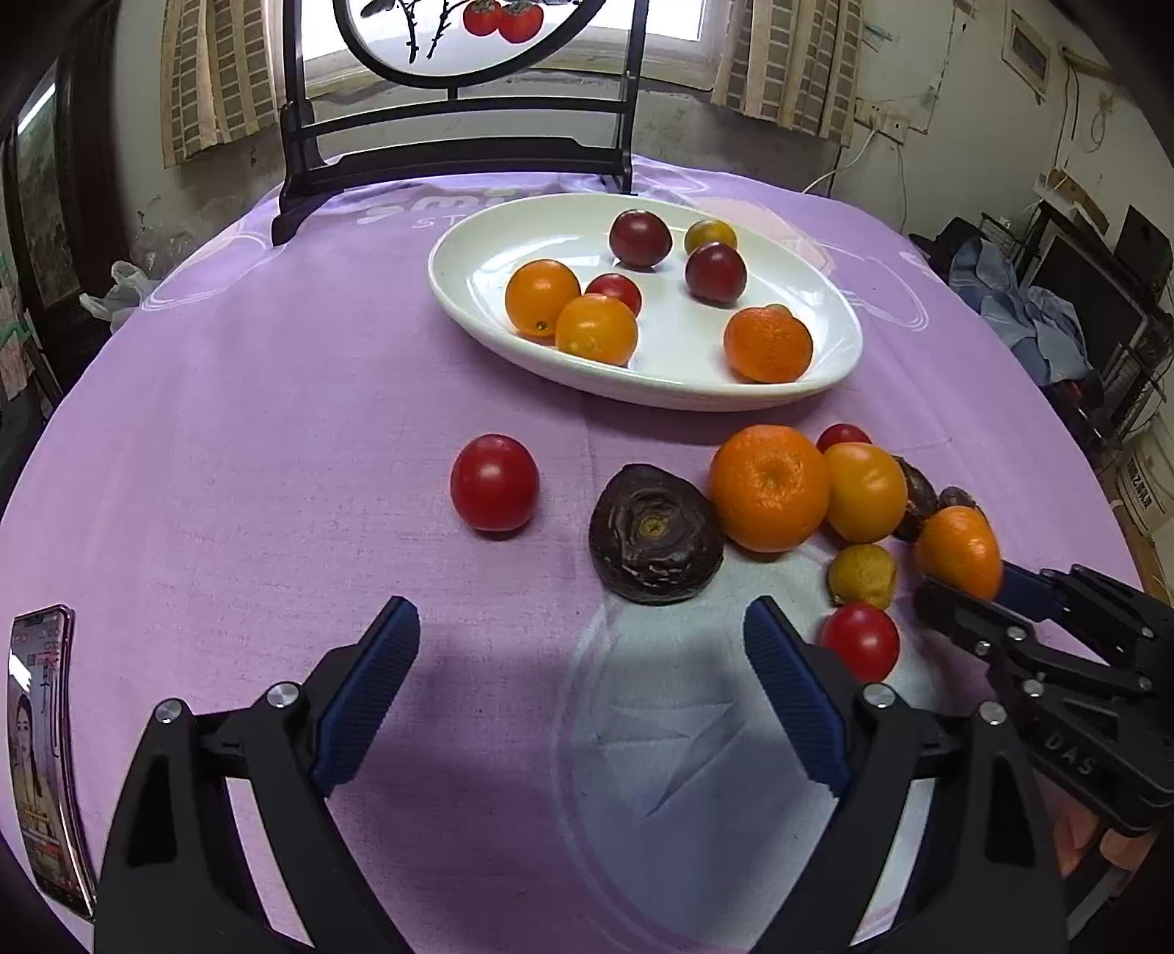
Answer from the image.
In actual dimensions, is the red tomato at x=495, y=472 or the dark wrinkled fruit at x=654, y=534 shorter in length? red tomato
On screen, must the white plate at x=679, y=365 move down or up to reach the dark wrinkled fruit at x=654, y=534? down
Which side of the image would the white plate at x=679, y=365 move toward on its way to the red tomato at x=495, y=472, the left or the right? left
Seen from the camera, does the white plate at x=679, y=365 have to move closer or farther to get over to the dark wrinkled fruit at x=654, y=534? closer
Would getting the white plate at x=679, y=365 to the red tomato at x=495, y=472 involve moving it closer to the camera or farther from the camera? closer
